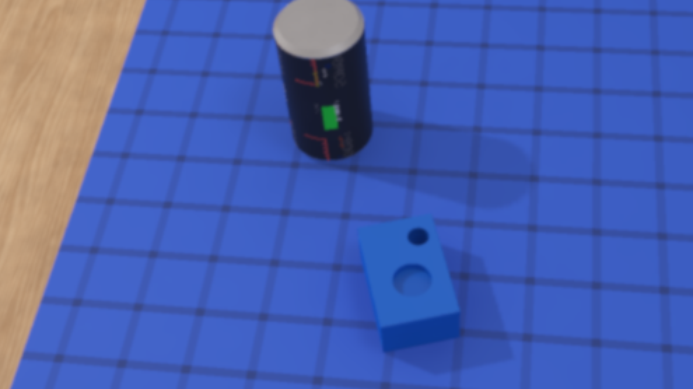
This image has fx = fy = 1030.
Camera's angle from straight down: 38 degrees
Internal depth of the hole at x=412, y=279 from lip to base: 0.7 centimeters
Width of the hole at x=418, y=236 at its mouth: 1.6 centimeters
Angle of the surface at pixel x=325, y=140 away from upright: 0 degrees
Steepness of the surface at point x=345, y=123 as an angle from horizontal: 90 degrees
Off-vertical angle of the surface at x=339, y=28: 90 degrees
